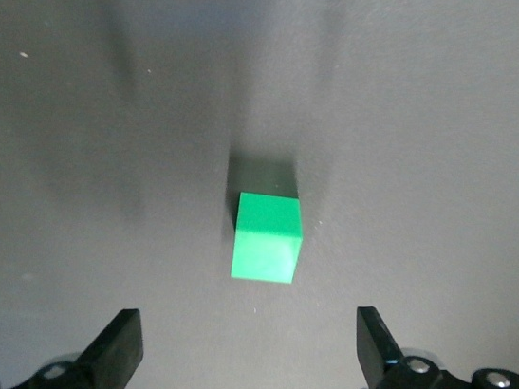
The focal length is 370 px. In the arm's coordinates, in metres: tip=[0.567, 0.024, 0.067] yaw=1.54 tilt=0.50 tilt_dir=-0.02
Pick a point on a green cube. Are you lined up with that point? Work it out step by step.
Green cube: pixel (268, 222)
Spot straight below the gripper: (253, 268)
Offset right in the image ≈ 0.009 m
Offset up in the image ≈ 0.023 m
Image right, in the arm's axes = (cos(yaw), sin(yaw)) = (cos(1.54), sin(1.54)) = (0.031, 1.000)
Image up, in the arm's axes = (-sin(yaw), cos(yaw)) = (-1.000, 0.031)
Move = offset right × image right + offset up × image up = 0.009 × (0.031, 1.000) + 0.023 × (-1.000, 0.031) = (-0.023, 0.010) m
Target = tip + move = (0.567, 0.024) + (-0.023, 0.010) = (0.544, 0.034) m
Length of the move = √((-0.023)² + 0.010²) = 0.025 m
Lined up (within 0.02 m)? 0.025 ≥ 0.02, so no
